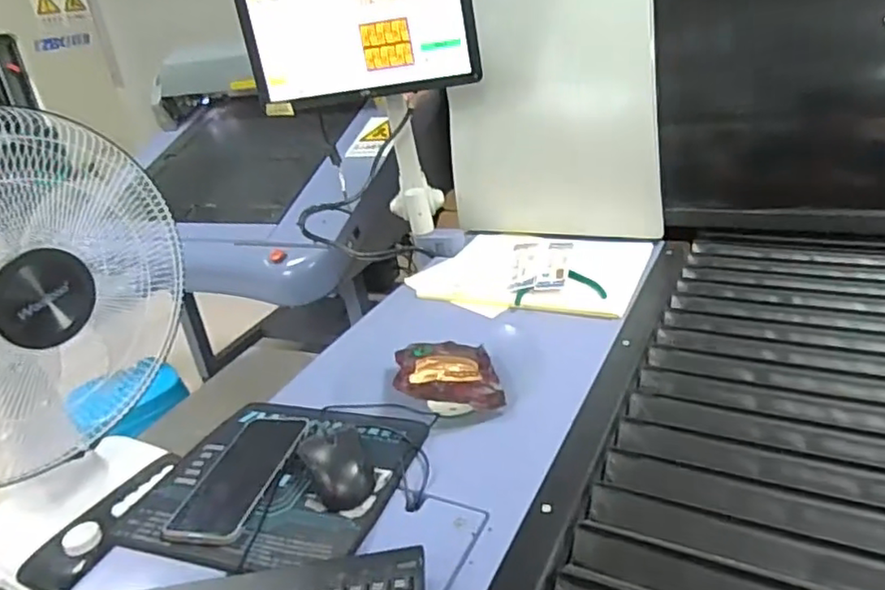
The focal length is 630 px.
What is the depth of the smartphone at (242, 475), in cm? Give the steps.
Edge pixels: (287, 420), (191, 543)
Actual span across the line of sight ~ 15.8 cm
Span in the image = sqrt((287 - 191)**2 + (543 - 420)**2) = 156 px
Distance from the camera = focal length * actual span / span in the image = 630 * 15.8 / 156 = 63.8 cm
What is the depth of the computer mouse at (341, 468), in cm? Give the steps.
Edge pixels: (317, 430), (354, 509)
Actual span across the line of sight ~ 8.5 cm
Span in the image = sqrt((354 - 317)**2 + (509 - 430)**2) = 87 px
Distance from the camera = focal length * actual span / span in the image = 630 * 8.5 / 87 = 61.6 cm
